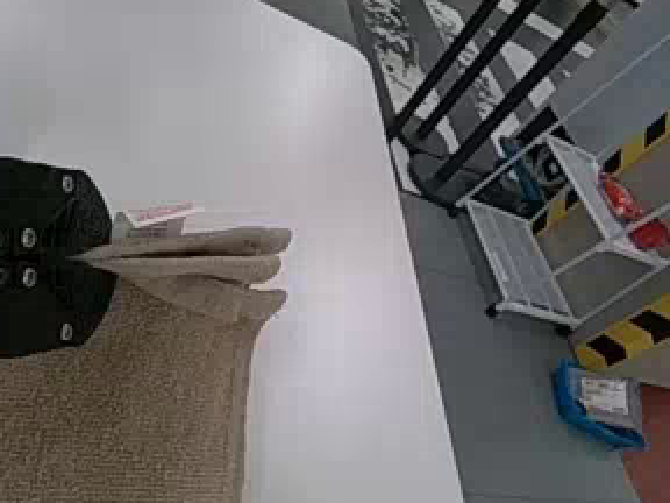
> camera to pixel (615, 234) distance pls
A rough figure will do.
171 centimetres
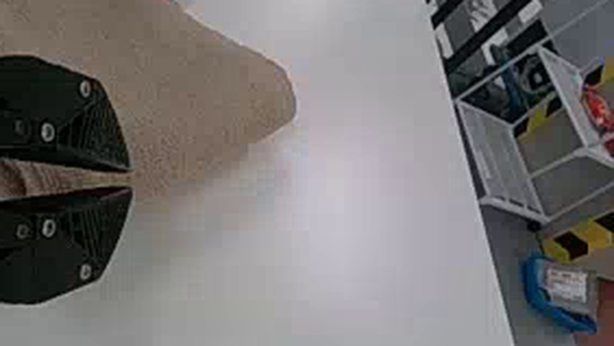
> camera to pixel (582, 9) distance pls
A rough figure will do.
226 centimetres
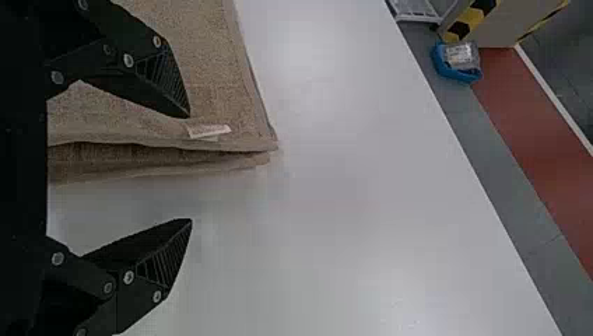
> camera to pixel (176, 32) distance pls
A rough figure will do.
26 centimetres
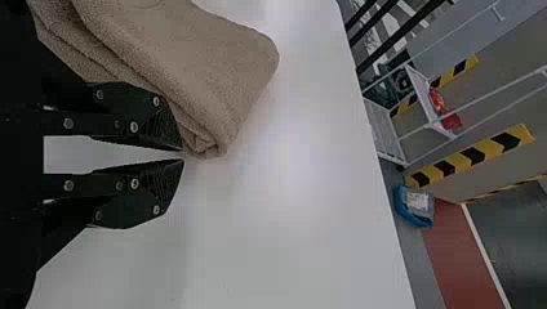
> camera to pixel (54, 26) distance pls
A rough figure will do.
24 centimetres
